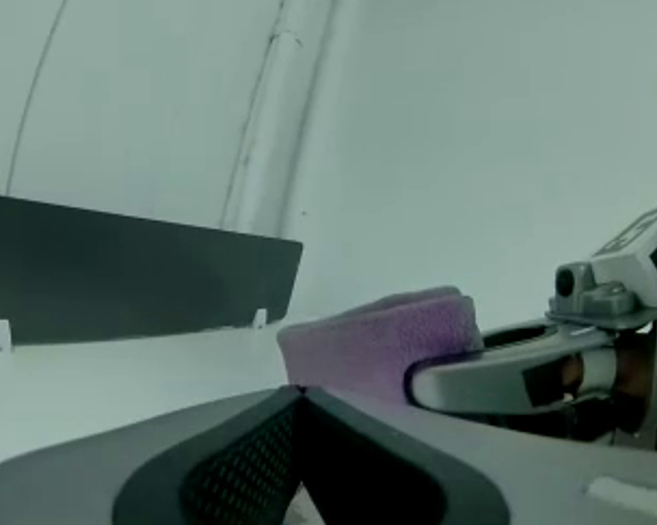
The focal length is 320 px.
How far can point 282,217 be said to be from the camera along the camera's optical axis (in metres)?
0.967

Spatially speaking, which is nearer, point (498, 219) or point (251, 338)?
point (251, 338)

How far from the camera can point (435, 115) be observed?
95.4 cm

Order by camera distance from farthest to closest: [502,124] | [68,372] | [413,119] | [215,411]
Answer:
[413,119] → [502,124] → [68,372] → [215,411]

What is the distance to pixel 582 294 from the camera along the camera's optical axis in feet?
0.561

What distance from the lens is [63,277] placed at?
17.20 inches

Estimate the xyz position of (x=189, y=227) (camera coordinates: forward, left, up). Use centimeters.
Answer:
(60.7, 27.6, 6.7)

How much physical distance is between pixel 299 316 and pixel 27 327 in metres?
0.788

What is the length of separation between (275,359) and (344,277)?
44.4 cm

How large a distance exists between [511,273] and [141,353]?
935 mm

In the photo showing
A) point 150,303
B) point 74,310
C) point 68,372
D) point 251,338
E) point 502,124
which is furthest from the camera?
point 502,124

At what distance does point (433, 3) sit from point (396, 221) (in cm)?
80.0

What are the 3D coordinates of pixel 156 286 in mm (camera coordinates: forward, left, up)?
(588, 336, -51)

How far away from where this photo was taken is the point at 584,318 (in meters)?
0.164

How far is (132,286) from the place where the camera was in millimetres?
547

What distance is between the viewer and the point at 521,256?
2.816 feet

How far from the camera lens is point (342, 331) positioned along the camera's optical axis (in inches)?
7.45

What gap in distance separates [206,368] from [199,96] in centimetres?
61.0

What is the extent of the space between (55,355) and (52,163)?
347 mm

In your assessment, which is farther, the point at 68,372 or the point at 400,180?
the point at 400,180

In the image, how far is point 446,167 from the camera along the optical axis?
94.6cm

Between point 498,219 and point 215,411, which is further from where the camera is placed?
point 498,219

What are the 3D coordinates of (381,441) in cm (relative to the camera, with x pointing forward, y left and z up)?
(7.2, -1.3, -4.2)
